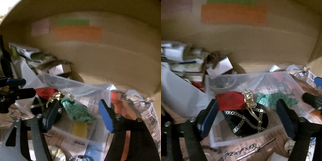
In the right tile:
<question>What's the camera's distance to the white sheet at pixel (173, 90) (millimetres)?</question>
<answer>176 millimeters</answer>
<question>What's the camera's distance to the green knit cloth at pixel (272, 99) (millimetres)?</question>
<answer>243 millimeters</answer>
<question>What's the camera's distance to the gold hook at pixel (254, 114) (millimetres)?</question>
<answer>205 millimeters</answer>
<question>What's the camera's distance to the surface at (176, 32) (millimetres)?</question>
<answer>217 millimeters</answer>
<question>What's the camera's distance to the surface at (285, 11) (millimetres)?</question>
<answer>242 millimeters</answer>
